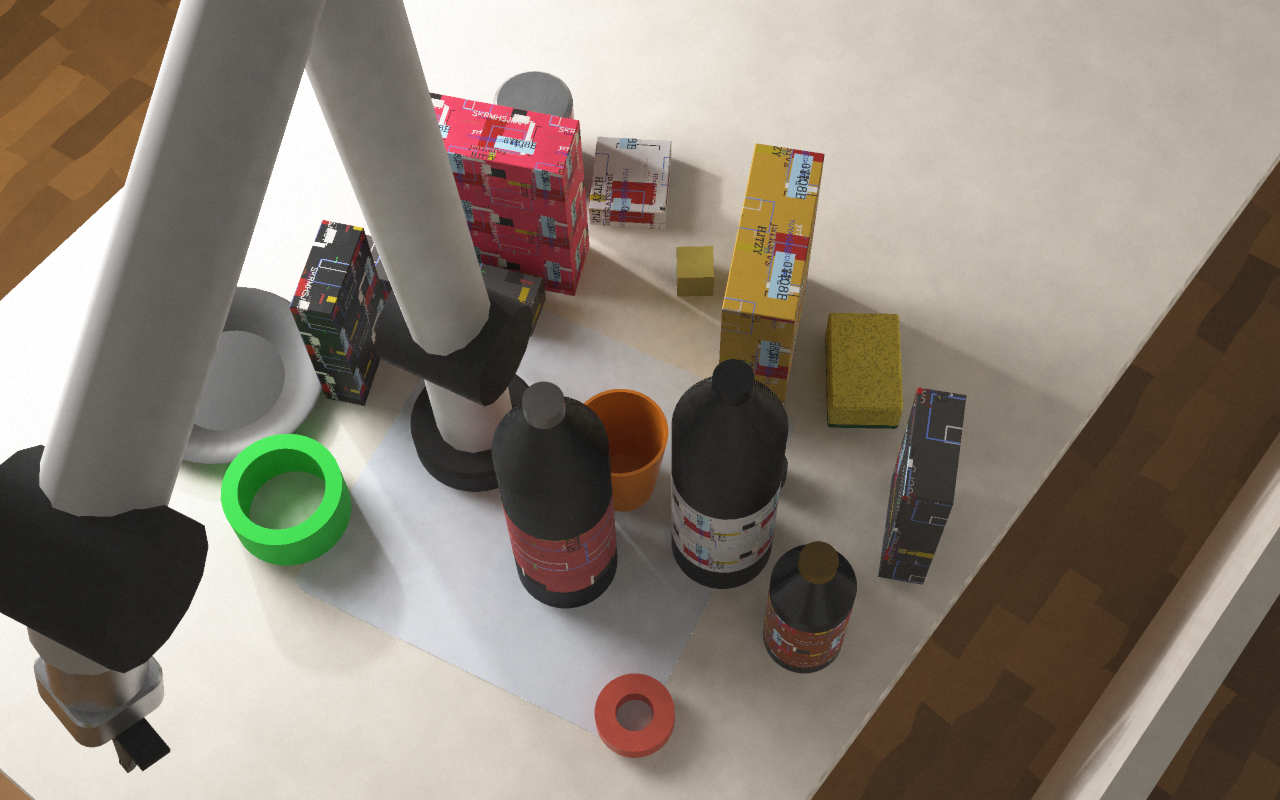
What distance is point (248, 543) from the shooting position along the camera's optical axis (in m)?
1.454

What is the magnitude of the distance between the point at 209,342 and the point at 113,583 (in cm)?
13.0

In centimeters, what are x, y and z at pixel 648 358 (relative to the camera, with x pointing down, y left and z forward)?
(-3.8, -0.8, 156.6)

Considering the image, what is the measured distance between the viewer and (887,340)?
1526mm

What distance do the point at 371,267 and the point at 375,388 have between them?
13.0cm

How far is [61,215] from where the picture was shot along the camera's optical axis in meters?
2.684

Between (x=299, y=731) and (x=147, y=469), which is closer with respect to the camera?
(x=147, y=469)

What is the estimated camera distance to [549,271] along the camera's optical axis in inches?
61.66

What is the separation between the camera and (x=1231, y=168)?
5.414ft

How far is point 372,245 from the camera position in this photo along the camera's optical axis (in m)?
1.581

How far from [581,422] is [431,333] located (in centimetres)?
14.2

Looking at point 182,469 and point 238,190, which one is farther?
point 182,469

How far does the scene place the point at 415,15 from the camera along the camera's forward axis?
175.1 centimetres

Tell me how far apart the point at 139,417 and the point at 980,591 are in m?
1.711

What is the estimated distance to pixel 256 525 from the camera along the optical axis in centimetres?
144.5

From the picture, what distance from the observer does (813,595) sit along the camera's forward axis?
130.5 centimetres

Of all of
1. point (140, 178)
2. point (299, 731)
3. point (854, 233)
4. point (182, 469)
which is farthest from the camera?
point (854, 233)

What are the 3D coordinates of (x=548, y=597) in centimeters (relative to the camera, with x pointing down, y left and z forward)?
(16.7, 7.8, 144.0)

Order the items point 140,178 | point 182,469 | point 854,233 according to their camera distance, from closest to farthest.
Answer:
point 140,178
point 182,469
point 854,233

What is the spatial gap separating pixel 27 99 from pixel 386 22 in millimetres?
2051

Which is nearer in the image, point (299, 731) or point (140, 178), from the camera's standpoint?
point (140, 178)

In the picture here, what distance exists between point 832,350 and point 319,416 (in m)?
0.469

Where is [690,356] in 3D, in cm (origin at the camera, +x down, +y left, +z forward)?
(-4.0, -4.7, 156.7)
